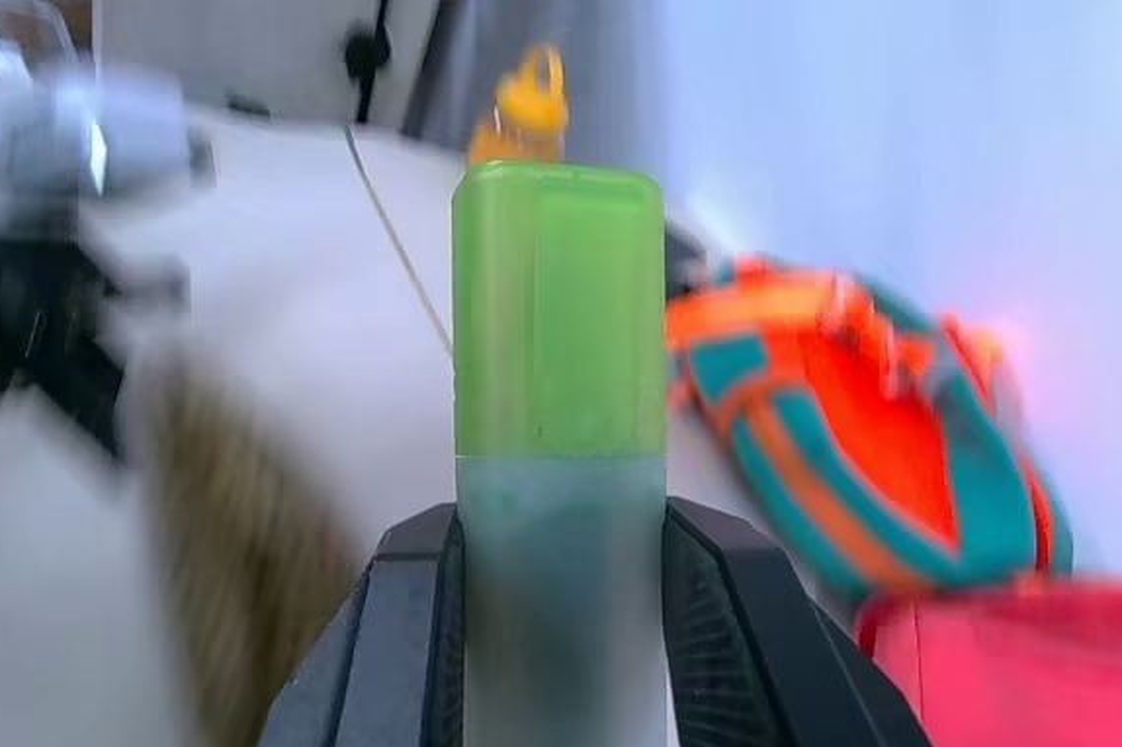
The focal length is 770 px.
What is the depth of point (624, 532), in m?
0.09
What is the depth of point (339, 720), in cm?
6.1
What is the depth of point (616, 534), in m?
0.09
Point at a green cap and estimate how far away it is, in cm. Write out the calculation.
Pixel: (558, 315)
Endpoints: (558, 165), (558, 456)
Size in the image = 456 − 165 = 291 px
Physical size ≈ 3.4 cm
Distance = focal length × physical size / size in the image = 770 × 3.4 / 291 = 9.0 cm
